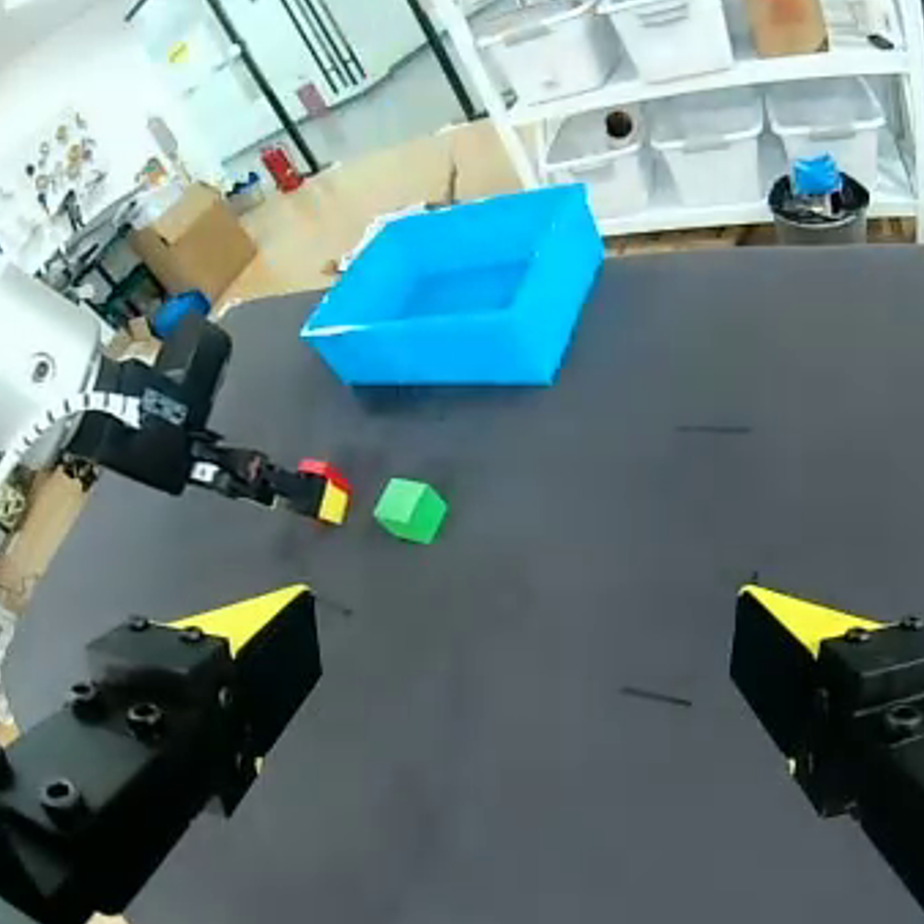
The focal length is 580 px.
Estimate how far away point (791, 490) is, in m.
0.289
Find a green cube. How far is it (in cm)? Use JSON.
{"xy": [408, 509], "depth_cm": 34.5}
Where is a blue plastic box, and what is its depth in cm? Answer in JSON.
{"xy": [463, 296], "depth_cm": 53.7}
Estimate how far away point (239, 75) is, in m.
3.498
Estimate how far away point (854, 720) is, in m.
0.062
